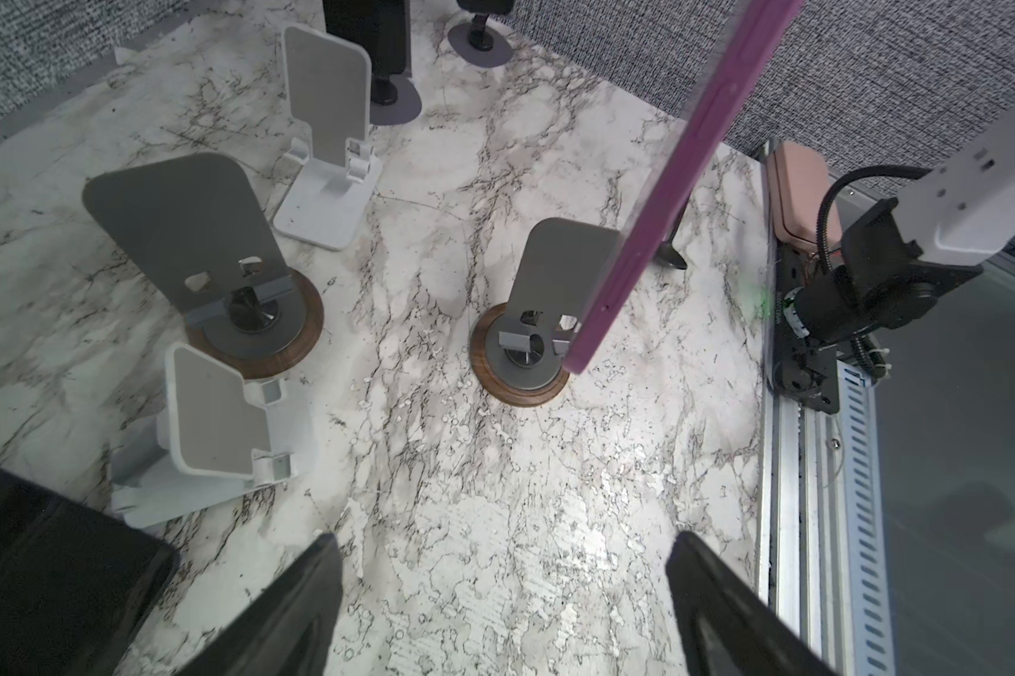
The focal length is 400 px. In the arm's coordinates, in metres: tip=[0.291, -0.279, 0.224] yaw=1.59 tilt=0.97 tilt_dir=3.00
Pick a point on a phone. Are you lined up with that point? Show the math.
Phone: pixel (676, 164)
Where the gripper would land, going straight down: (428, 556)
Gap right in the picture ≈ 0.029 m
Gap up in the picture ≈ 0.072 m
Picture right, in the arm's axes = (cos(yaw), sin(yaw)) = (cos(1.59), sin(1.59)) = (-0.019, 1.000)
Picture up, in the arm's axes = (-sin(yaw), cos(yaw)) = (-1.000, -0.019)
Move = gap right × picture right + gap up × picture up = 0.029 × (-0.019, 1.000) + 0.072 × (-1.000, -0.019) = (-0.073, 0.028) m
New position = tip + move = (0.291, -0.279) + (-0.073, 0.028) = (0.218, -0.251) m
Distance to move = √((-0.073)² + 0.028²) = 0.078 m
Lined up (within 0.02 m)? 0.078 ≥ 0.02, so no
